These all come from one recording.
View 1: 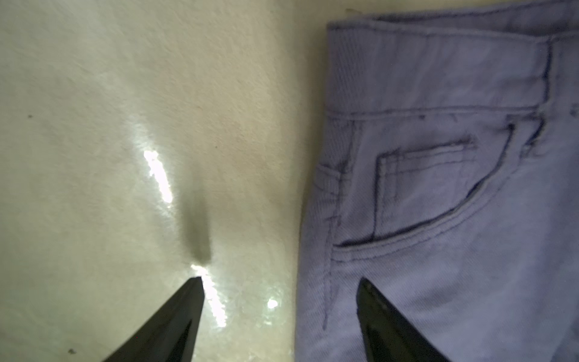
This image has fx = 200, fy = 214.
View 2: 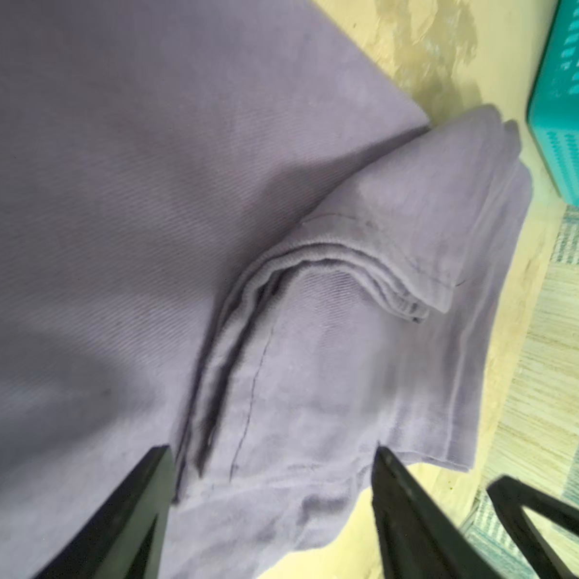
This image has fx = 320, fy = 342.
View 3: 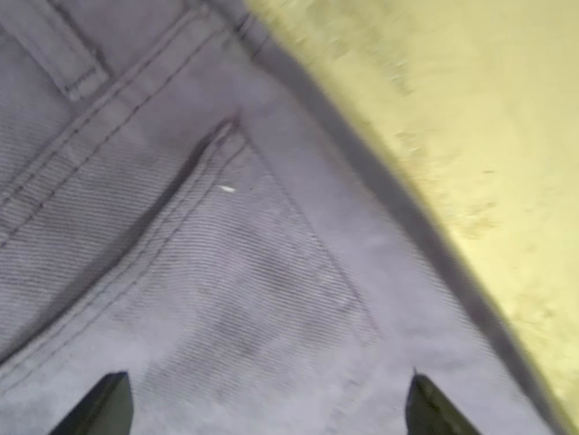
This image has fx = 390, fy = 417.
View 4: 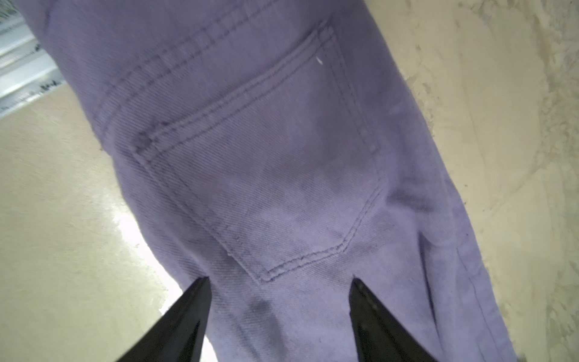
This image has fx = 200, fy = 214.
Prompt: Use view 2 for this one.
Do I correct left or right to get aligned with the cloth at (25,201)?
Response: left

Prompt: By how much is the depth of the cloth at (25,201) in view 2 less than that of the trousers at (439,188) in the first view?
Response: 2.7cm

